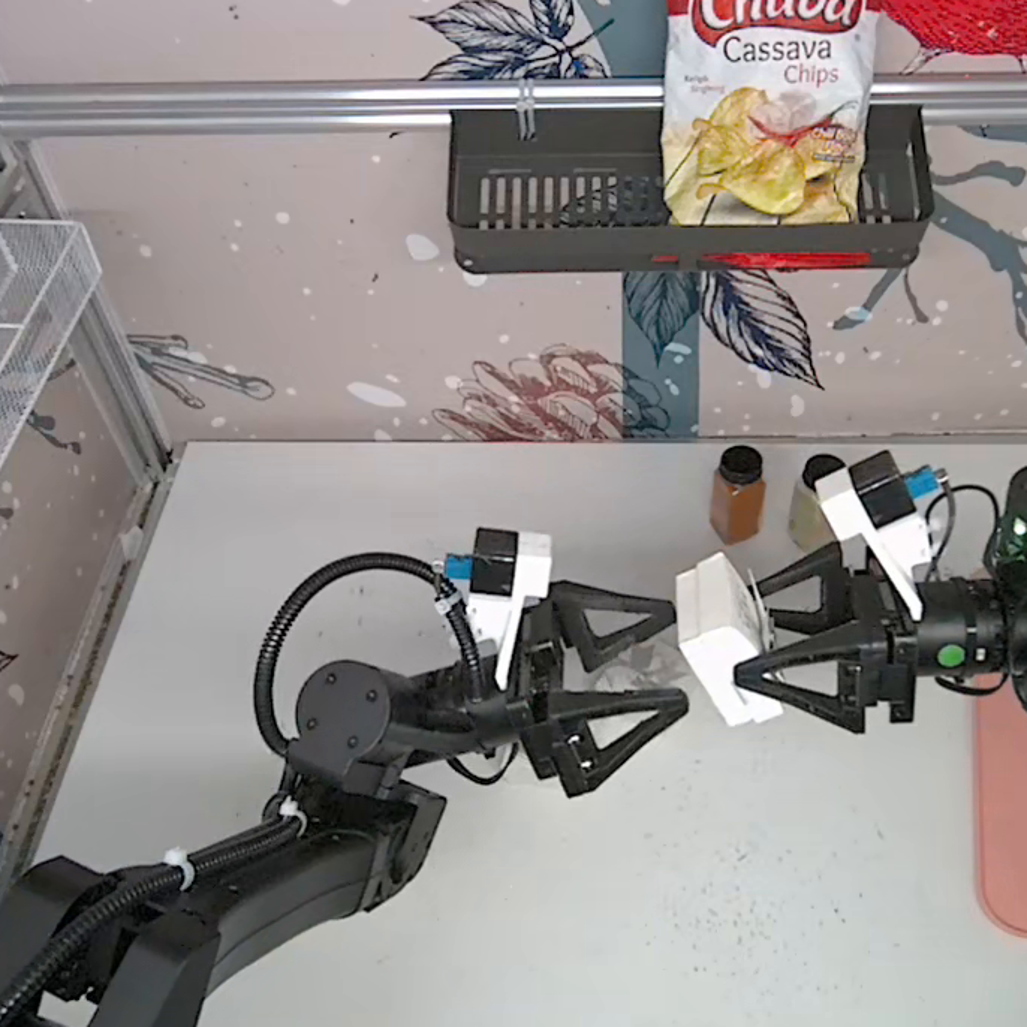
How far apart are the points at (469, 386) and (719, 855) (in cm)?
58.5
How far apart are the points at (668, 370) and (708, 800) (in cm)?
48.4
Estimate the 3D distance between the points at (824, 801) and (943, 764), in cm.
12.0
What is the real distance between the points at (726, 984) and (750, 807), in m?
0.150
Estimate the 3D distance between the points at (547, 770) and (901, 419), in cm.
75.9
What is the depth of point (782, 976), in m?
0.859
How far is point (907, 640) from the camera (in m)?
0.598
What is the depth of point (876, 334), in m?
1.171
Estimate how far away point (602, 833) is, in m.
0.941
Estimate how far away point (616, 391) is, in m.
1.224
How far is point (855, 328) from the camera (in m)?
1.166
